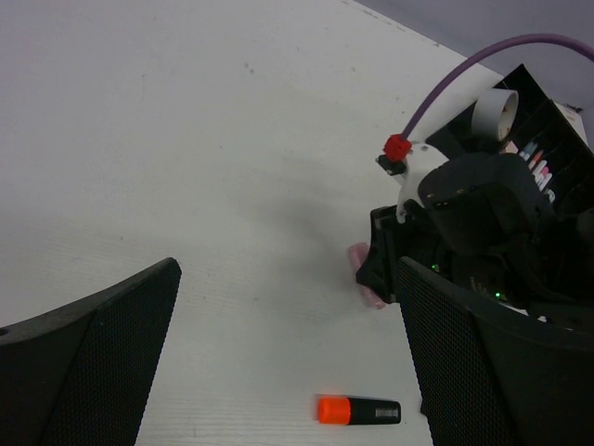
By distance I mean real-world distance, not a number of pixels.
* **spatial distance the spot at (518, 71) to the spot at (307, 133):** 49 cm
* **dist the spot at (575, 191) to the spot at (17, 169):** 90 cm
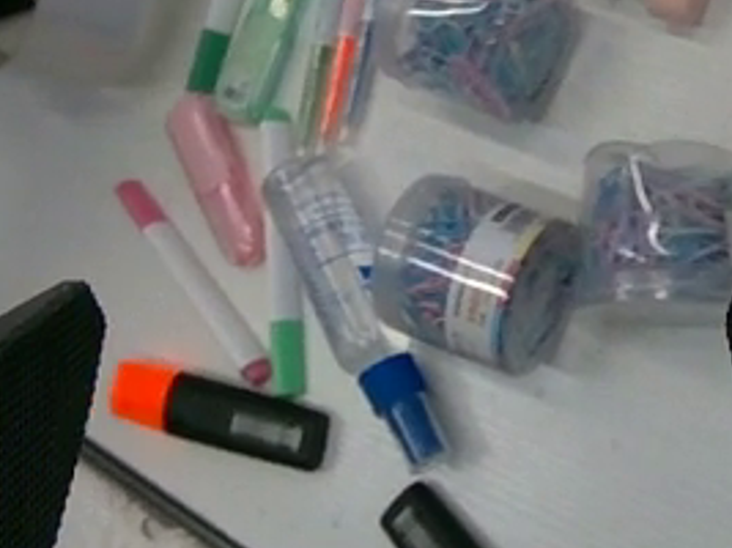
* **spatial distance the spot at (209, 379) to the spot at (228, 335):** 2 cm
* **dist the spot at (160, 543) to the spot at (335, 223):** 16 cm
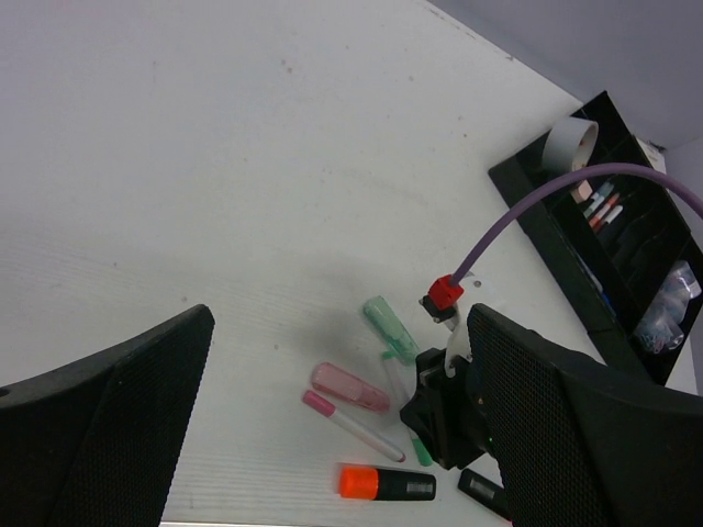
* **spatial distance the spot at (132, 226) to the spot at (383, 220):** 26 cm
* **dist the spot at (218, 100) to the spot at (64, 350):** 27 cm
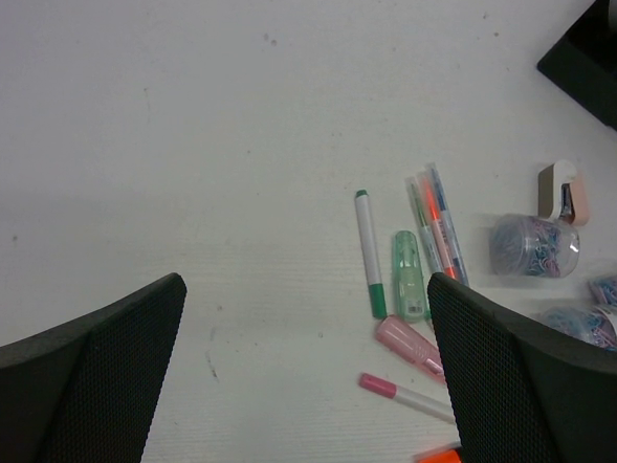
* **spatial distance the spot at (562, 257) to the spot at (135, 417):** 36 cm
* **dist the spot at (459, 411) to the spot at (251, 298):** 27 cm
